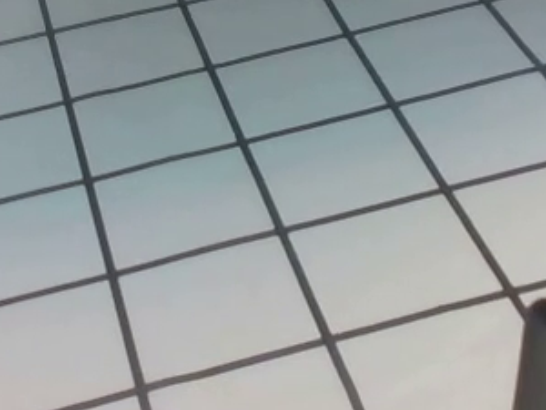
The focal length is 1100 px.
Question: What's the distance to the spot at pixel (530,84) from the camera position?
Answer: 34.7 centimeters.

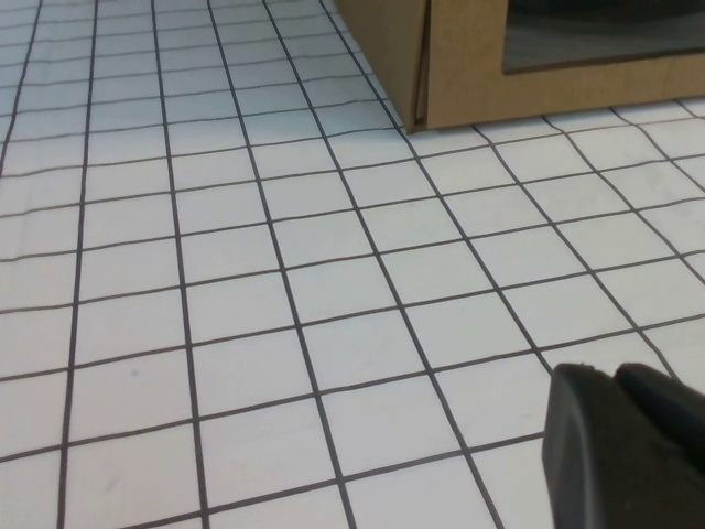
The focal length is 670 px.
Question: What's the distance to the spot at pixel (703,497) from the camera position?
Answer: 7.4 centimeters.

